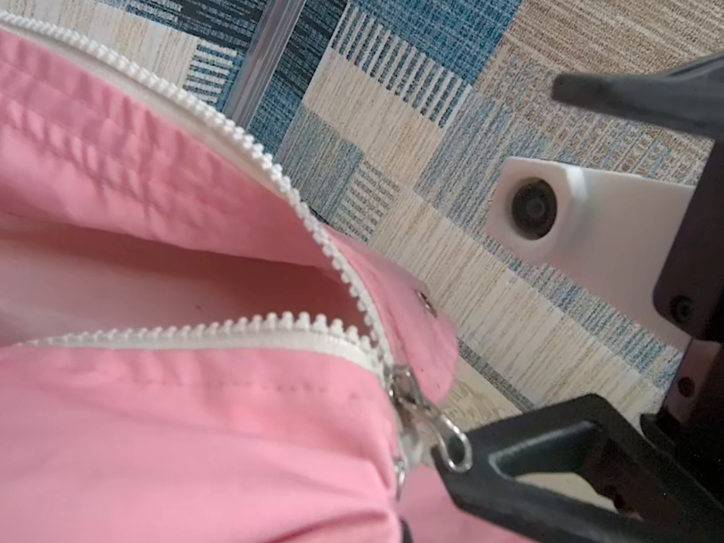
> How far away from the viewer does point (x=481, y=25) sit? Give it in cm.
61.7 centimetres
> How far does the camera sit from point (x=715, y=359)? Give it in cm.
14.2 centimetres
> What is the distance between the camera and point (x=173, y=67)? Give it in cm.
67.8 centimetres
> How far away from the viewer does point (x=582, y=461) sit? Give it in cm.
14.6 centimetres
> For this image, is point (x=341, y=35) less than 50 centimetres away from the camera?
nope
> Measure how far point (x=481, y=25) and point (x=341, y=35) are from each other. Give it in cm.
19.9 centimetres
